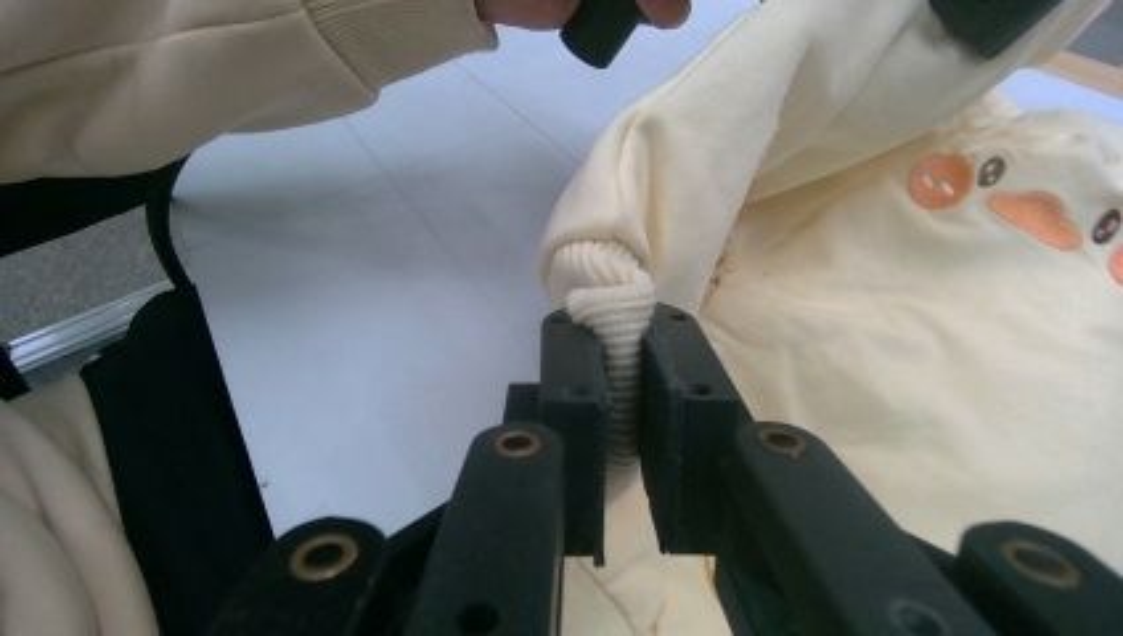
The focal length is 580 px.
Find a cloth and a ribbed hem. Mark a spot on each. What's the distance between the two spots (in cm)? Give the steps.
Cloth: at (139, 75), depth ≈ 20.7 cm
Ribbed hem: at (390, 35), depth ≈ 20.7 cm
Gap across the image ≈ 9.3 cm
Depth gap = 20.7 - 20.7 = 0.0 cm
Total distance = √(gap across the image² + depth gap²) = √(9.3² + 0.0²) = 9.3 cm
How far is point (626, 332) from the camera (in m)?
0.094
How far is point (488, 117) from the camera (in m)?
0.361
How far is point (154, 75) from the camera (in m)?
0.206
